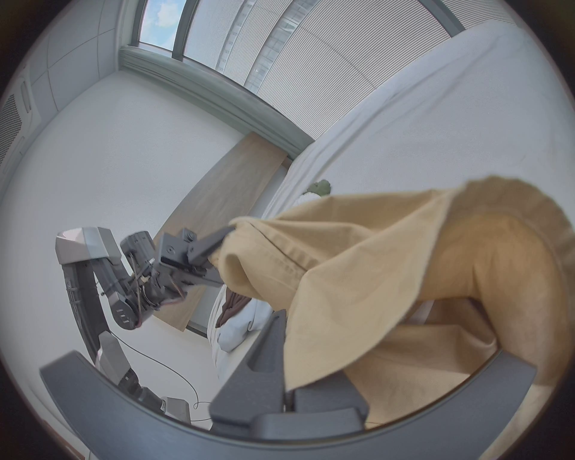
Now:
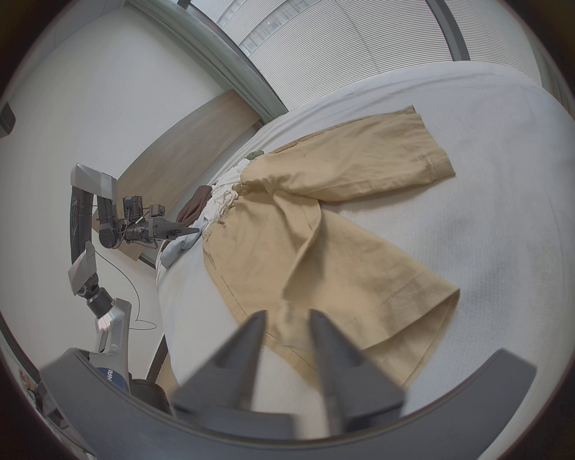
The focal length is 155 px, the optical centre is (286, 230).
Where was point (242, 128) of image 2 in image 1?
[273, 168]
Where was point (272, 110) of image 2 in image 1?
[298, 142]
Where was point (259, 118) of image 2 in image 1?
[286, 154]
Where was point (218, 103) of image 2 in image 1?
[242, 148]
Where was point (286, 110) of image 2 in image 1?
[312, 139]
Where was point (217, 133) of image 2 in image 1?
[249, 178]
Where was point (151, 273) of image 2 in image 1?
[202, 340]
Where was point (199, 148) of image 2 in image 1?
[235, 196]
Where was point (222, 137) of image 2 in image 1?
[256, 181]
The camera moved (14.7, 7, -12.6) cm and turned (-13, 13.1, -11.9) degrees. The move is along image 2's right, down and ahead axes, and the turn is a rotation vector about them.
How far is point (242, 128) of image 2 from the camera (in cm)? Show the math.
In image 1: (273, 168)
Lens distortion: too large to triangulate
Estimated depth ≈ 113.4 cm
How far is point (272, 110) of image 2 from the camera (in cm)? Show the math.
In image 1: (298, 142)
Lens distortion: too large to triangulate
Estimated depth ≈ 111.7 cm
